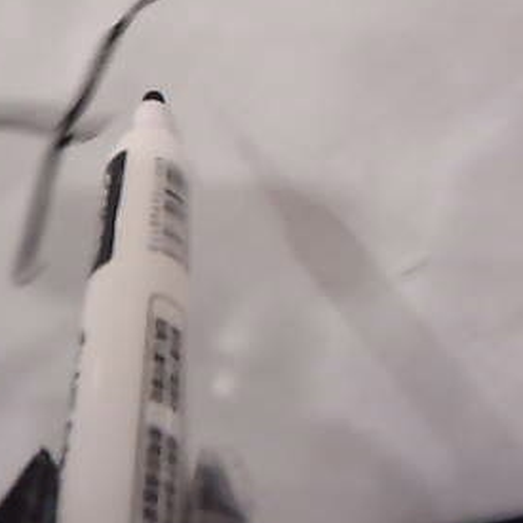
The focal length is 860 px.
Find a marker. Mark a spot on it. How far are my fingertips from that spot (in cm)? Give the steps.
Where the fingertips would meet: at (118, 478), depth: about 9.6 cm
Marker: at (122, 457), depth: about 9.3 cm
Ahead = object depth - fingertip depth = 9.3 - 9.6 = -0.3 cm
Right of the fingertips: about 0.1 cm
Down from the fingertips: about -0.3 cm
Total distance = sqrt(ahead^2 + right^2 + down^2) = sqrt((-0.3)^2 + 0.1^2 + (-0.3)^2) = 0.4 cm
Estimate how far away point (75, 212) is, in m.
0.211
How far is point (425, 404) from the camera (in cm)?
20.8
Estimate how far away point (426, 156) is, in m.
0.188
